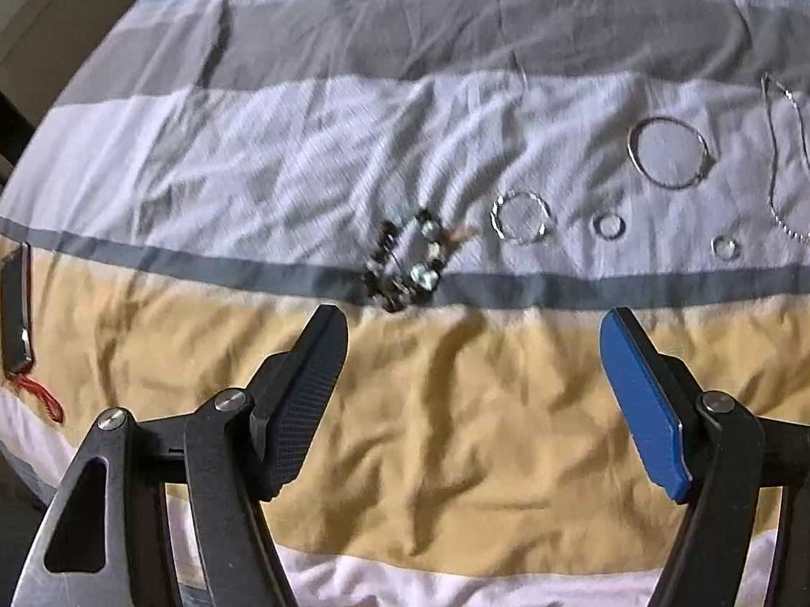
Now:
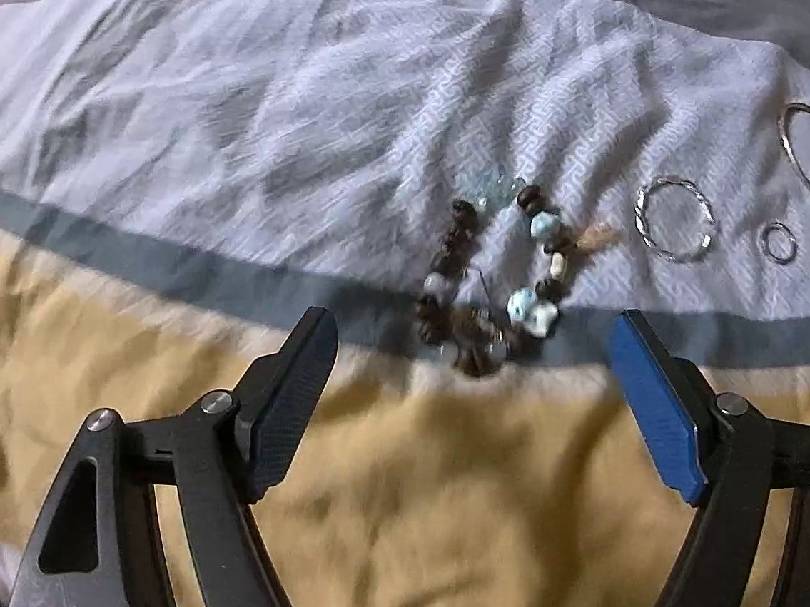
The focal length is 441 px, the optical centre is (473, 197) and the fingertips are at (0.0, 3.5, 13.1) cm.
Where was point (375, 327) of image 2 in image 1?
[343, 290]
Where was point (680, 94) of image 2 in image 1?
[537, 132]
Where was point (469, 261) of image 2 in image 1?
[391, 252]
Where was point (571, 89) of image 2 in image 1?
[454, 145]
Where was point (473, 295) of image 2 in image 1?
[393, 270]
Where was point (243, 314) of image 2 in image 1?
[276, 292]
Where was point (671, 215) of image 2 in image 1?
[517, 215]
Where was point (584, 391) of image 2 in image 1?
[451, 318]
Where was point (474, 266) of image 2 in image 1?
[393, 255]
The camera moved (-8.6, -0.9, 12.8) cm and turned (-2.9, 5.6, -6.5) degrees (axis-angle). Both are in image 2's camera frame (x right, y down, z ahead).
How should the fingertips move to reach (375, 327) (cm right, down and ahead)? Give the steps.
Match in image 1: (343, 290)
Lens distortion: too large to triangulate
Estimated depth ≈ 14.5 cm
Right of the camera ≈ -3.4 cm
Down from the camera ≈ 4.5 cm
From the fingertips = (right, down, depth) − fingertips = (-3.4, 4.5, 14.5) − (0.0, 3.5, 13.1) = (-3.4, 1.0, 1.4) cm
Would the fingertips close on that exact spot? maybe
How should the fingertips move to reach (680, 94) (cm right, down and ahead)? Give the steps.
Match in image 1: (537, 132)
Lens distortion: too large to triangulate
Estimated depth ≈ 20.7 cm
Right of the camera ≈ 10.8 cm
Down from the camera ≈ -5.4 cm
From the fingertips = (right, down, depth) − fingertips = (10.8, -5.4, 20.7) − (0.0, 3.5, 13.1) = (10.8, -8.9, 7.6) cm
Would the fingertips close on that exact spot? no
